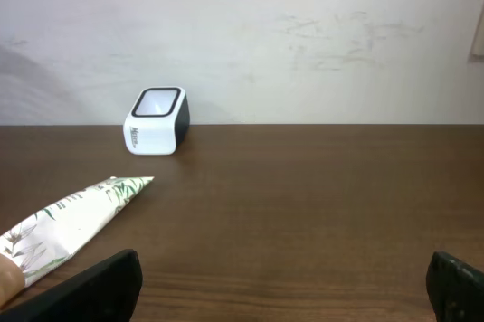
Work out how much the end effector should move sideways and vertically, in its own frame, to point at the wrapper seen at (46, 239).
253 mm to the left, 137 mm down
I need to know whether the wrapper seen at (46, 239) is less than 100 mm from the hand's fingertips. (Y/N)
N
